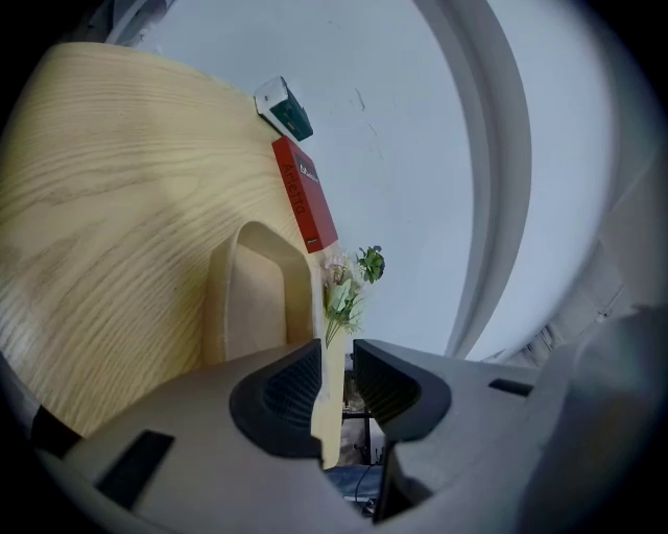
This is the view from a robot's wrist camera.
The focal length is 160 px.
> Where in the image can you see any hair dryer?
No hair dryer in view.
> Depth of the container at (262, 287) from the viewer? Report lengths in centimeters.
16.3
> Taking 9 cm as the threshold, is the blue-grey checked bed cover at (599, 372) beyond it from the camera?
Can't see any blue-grey checked bed cover.
